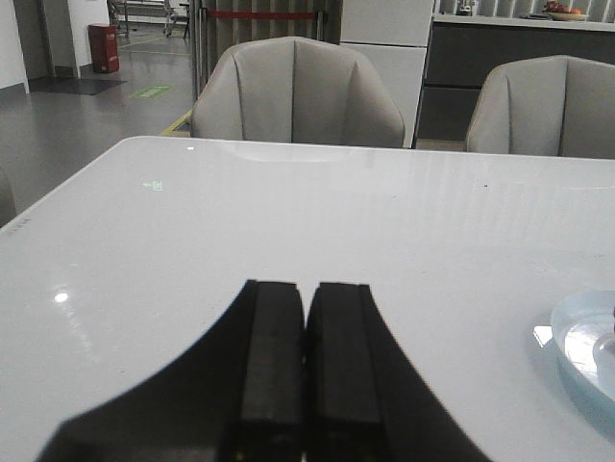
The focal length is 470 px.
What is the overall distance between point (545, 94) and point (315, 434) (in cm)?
113.8

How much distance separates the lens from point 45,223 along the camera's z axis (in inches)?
21.86

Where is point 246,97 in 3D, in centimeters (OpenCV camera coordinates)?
(-14.3, -25.9, 109.3)

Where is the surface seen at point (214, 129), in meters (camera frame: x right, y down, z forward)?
(-0.203, -0.174, 1.026)

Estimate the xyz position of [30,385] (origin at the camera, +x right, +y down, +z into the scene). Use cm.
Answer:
(-19.4, 12.2, 33.1)

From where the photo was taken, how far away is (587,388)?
13.13 inches

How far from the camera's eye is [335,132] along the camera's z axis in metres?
1.125

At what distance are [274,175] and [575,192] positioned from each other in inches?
18.20

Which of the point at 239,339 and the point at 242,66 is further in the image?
the point at 242,66

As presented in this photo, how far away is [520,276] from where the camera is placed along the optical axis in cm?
49.2

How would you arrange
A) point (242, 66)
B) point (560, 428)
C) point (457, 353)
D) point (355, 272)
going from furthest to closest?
point (242, 66) > point (355, 272) > point (457, 353) > point (560, 428)

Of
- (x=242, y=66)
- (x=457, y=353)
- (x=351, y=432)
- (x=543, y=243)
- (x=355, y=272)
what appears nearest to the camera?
(x=351, y=432)

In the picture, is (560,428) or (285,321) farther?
(560,428)

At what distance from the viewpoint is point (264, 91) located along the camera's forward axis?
1110mm

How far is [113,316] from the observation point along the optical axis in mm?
405

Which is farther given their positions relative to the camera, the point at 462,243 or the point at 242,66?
the point at 242,66

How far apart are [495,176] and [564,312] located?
394 mm

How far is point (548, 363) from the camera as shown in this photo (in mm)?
373

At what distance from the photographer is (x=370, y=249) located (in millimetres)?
530

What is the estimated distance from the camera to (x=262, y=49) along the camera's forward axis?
3.636ft

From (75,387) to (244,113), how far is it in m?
0.840

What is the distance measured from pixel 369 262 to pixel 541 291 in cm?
16.9

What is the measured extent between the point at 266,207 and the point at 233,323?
0.533 m
